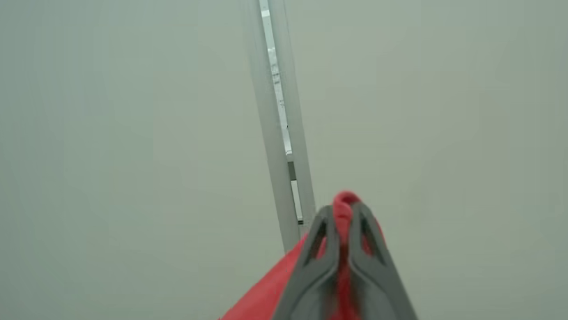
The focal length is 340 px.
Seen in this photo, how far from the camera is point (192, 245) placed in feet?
2.576

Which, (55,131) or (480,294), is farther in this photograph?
(55,131)

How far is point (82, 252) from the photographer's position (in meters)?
0.867

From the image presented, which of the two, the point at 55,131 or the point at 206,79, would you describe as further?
the point at 55,131

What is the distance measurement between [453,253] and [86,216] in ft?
2.647

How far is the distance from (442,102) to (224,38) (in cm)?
41.9

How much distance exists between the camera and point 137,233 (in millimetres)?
817

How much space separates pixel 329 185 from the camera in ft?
2.118

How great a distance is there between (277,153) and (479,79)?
38.6cm

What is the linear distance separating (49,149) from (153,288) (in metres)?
0.393

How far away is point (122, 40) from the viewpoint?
75.1cm

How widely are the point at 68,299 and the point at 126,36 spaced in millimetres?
658

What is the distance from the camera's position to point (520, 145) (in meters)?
0.520

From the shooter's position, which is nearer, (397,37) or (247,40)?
(397,37)

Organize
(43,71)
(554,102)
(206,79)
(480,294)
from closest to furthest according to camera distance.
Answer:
(554,102) < (480,294) < (206,79) < (43,71)

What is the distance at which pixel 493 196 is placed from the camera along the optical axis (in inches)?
21.43

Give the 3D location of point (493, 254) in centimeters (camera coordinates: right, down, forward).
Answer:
(37.8, 17.0, 56.8)

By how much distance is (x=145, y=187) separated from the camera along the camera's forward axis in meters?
0.793

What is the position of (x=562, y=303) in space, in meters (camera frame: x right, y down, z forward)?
(0.503, 0.260, 0.541)

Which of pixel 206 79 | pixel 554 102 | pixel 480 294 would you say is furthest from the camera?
pixel 206 79

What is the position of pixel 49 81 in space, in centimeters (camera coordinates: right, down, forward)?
(-50.0, -16.8, 81.1)

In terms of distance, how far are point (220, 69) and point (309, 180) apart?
0.276 metres

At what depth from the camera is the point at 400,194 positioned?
1.958 feet
